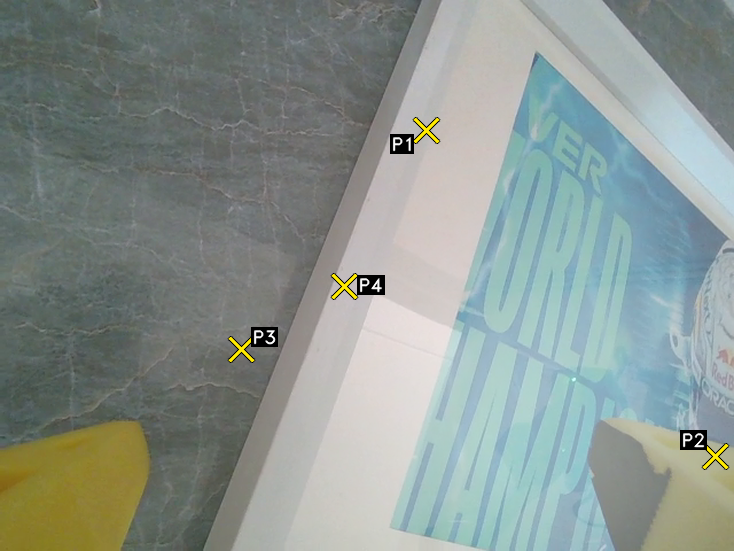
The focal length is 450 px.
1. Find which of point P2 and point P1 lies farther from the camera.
That would be point P1.
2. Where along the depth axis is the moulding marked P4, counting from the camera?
0.191 metres, roughly.
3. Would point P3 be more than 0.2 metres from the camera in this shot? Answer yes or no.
no
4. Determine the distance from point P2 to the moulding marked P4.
About 0.137 metres.
